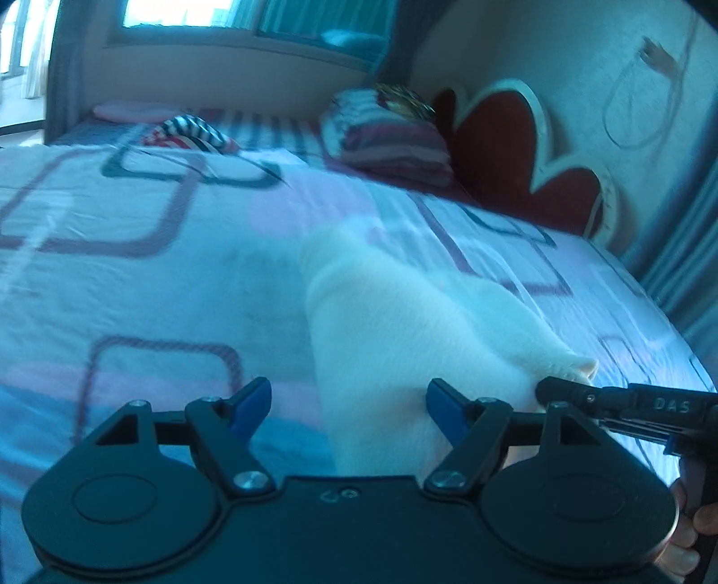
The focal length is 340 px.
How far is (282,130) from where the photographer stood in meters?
1.485

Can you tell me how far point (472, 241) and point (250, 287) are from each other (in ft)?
1.116

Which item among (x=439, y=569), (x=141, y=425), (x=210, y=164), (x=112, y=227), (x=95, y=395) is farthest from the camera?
(x=210, y=164)

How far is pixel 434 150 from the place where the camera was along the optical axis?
4.259 ft

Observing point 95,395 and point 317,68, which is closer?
point 95,395

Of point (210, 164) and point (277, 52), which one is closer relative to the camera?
point (210, 164)

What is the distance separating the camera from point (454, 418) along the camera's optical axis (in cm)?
11.6

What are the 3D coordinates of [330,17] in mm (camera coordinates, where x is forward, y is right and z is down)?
(1543, -135, -1836)

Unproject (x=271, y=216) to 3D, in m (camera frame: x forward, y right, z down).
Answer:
(0.351, -0.088, -0.097)

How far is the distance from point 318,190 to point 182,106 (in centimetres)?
162.2

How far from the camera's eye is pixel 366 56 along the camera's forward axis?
1.626 meters

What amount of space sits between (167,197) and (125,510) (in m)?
0.357

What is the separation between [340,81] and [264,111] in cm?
47.7

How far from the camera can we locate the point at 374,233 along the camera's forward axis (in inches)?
15.25

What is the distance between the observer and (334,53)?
1.524 meters

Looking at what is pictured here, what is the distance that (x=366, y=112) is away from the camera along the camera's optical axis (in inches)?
51.62

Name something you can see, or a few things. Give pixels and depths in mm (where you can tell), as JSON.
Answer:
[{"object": "striped garment", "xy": [188, 132], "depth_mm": 754}, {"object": "cream knitted garment", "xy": [386, 323]}, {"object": "red heart-shaped headboard", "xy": [516, 148], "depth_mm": 1189}, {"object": "patterned bed sheet", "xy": [134, 278], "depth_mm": 228}]

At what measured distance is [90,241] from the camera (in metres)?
0.237
